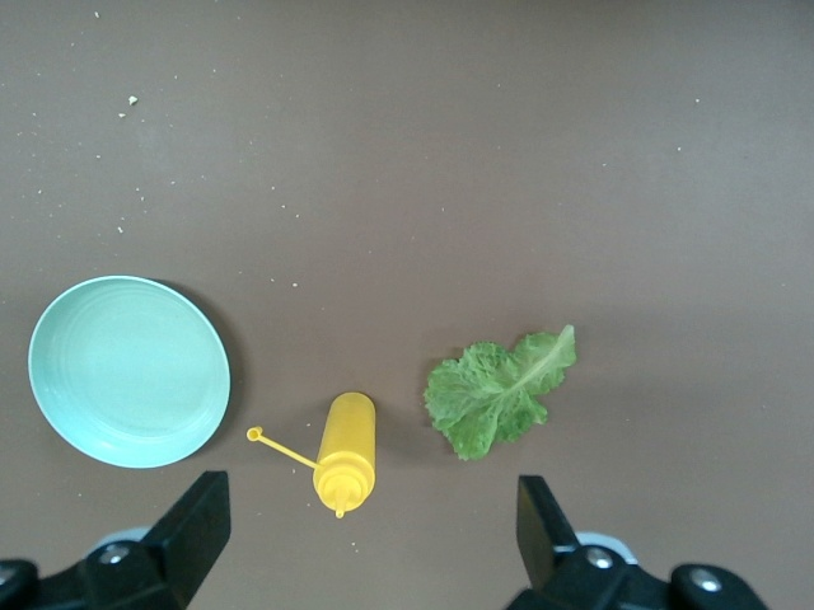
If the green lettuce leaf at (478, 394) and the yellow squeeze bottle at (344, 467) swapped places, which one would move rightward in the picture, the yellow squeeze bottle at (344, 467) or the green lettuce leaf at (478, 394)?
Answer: The yellow squeeze bottle
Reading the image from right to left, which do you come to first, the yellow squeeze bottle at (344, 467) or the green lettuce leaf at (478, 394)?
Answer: The green lettuce leaf
